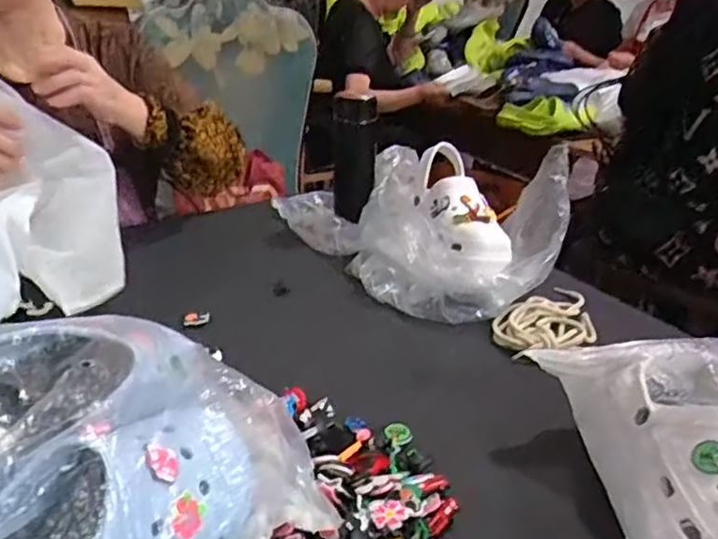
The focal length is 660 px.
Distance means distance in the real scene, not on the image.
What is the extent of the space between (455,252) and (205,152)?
0.40m

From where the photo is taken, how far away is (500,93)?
2.22 m

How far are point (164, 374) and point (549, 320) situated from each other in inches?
17.91

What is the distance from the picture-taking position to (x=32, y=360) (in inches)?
16.35

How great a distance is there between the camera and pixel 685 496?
0.44m

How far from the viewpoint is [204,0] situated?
1.41 metres

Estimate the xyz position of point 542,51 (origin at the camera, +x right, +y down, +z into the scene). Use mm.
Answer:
(699, -832, 2537)

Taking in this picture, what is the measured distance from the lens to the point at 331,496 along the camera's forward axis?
0.49 meters

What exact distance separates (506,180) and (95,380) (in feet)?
7.31

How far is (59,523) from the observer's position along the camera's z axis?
1.089ft

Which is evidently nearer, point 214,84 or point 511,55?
point 214,84

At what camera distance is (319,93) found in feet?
7.54

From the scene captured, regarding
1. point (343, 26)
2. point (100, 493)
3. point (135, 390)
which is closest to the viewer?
point (100, 493)

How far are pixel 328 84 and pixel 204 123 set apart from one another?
1.36 metres

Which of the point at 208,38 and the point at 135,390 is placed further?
the point at 208,38

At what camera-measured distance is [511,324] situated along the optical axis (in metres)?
0.74

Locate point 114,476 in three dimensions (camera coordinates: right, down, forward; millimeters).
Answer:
(-131, 111, 359)

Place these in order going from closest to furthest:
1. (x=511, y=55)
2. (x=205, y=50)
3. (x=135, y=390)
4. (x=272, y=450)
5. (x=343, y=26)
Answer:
(x=135, y=390) < (x=272, y=450) < (x=205, y=50) < (x=343, y=26) < (x=511, y=55)

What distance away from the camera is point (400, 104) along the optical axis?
2.07 meters

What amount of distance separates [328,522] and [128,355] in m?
0.18

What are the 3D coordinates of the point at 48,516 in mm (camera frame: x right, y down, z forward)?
(-153, 122, 330)

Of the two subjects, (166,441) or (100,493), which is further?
(166,441)

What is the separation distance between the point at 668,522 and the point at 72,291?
22.91 inches
